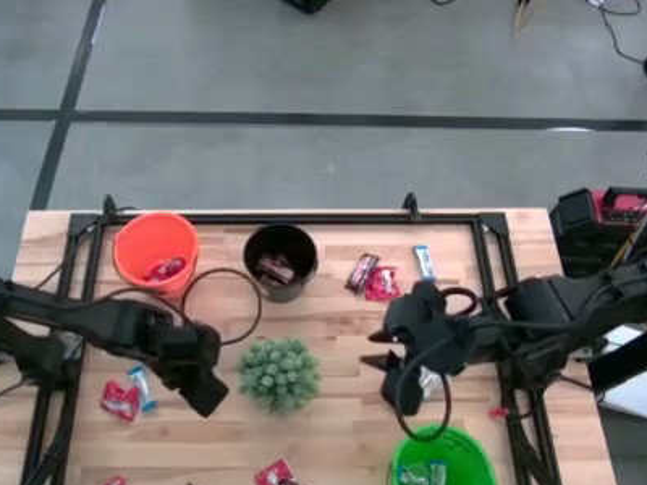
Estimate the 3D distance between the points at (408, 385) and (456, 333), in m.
0.113
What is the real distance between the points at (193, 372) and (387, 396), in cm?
34.3
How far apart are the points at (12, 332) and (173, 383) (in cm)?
27.1
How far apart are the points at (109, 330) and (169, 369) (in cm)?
13.4
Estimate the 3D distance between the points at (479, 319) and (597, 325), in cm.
37.0
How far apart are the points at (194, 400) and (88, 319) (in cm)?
21.6
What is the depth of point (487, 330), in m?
0.525
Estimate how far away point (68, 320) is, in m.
0.684
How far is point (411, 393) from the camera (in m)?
0.630
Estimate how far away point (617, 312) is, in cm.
74.1
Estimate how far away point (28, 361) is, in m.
0.877
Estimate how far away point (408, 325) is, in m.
0.614
